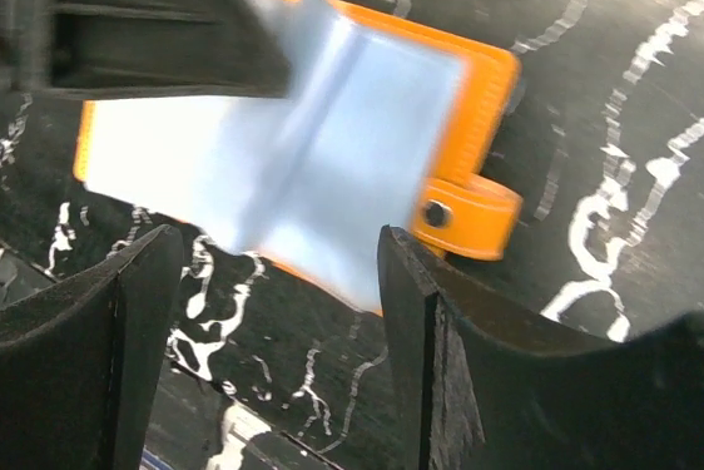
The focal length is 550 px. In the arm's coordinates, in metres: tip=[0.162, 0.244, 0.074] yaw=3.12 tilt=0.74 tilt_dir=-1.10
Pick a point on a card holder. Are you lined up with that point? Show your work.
Card holder: at (289, 172)
Spot straight below the gripper: (334, 195)
Offset right in the image ≈ -0.018 m
Offset up in the image ≈ 0.007 m
Image right, in the arm's axes = (cos(yaw), sin(yaw)) = (cos(3.12), sin(3.12)) = (-1.000, 0.022)
Image up, in the arm's axes = (-sin(yaw), cos(yaw)) = (-0.022, -1.000)
Move = offset right × image right + offset up × image up = -0.018 × (-1.000, 0.022) + 0.007 × (-0.022, -1.000) = (0.018, -0.007) m
New position = tip + move = (0.162, 0.244) + (0.018, -0.007) = (0.180, 0.237) m
Distance to move = √(0.018² + (-0.007)²) = 0.019 m
Lined up (within 0.02 m)? 0.019 < 0.02, so yes
